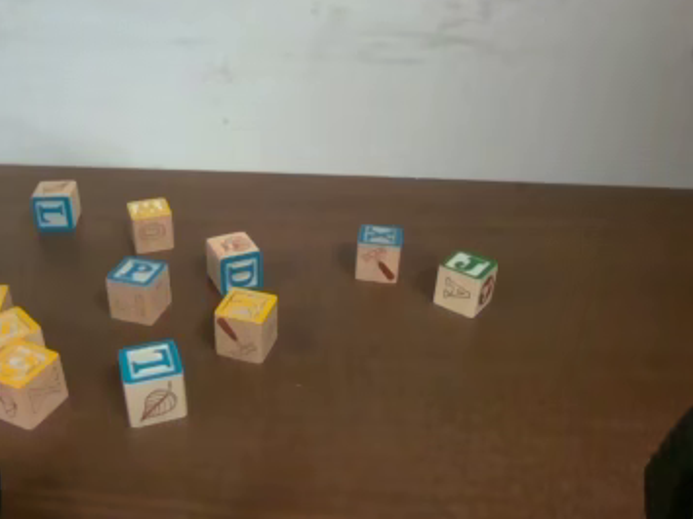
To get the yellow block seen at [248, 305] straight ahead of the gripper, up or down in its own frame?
Down
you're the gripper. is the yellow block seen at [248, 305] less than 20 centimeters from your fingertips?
No
